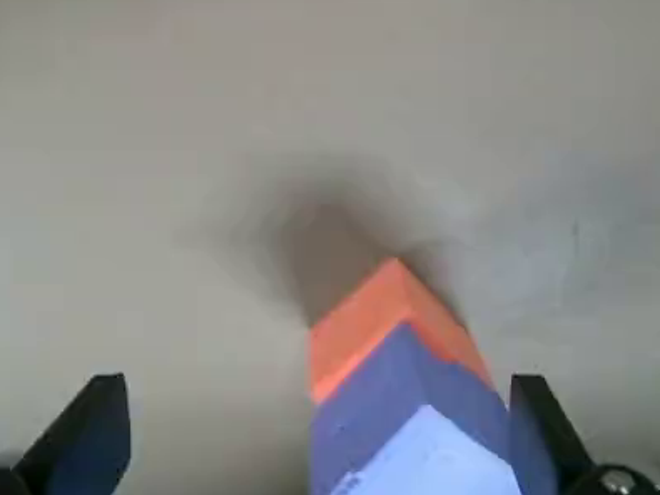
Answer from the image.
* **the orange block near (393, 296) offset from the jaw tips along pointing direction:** 13.2 centimetres
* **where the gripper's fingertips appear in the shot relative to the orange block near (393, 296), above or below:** below
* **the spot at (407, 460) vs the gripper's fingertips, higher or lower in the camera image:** lower
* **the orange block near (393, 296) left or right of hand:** right
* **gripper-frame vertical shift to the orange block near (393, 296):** down 2.5 centimetres
